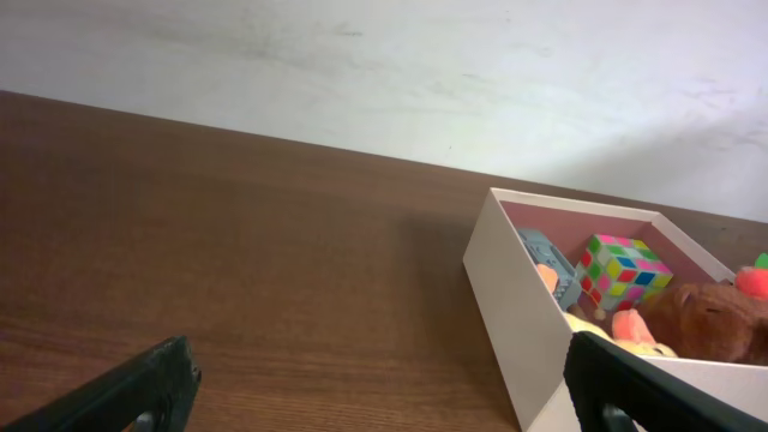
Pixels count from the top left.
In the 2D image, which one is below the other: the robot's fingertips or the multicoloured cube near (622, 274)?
the robot's fingertips
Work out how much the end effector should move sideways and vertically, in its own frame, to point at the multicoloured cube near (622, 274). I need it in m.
right: 0.228, then down: 0.140
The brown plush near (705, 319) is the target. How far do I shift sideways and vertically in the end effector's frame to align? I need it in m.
right: 0.223, then down: 0.110
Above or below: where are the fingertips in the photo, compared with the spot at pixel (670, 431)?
above
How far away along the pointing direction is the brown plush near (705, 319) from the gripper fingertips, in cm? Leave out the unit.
13.9
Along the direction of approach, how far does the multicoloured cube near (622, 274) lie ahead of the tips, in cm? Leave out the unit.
23.9
